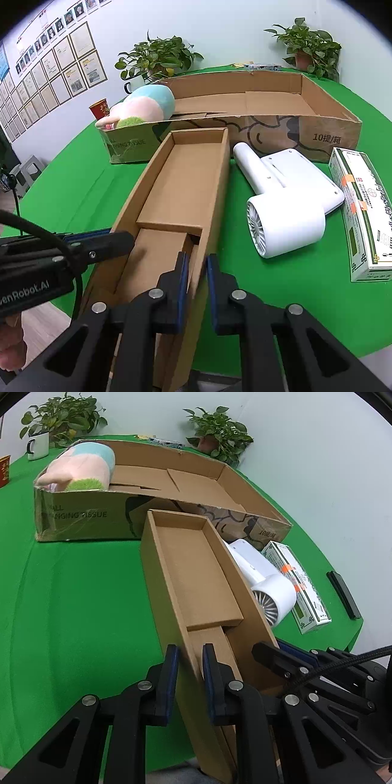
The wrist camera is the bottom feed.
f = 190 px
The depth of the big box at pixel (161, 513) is 214 millimetres.
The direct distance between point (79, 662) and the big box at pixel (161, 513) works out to 190 millimetres.
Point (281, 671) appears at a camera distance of 116 millimetres.
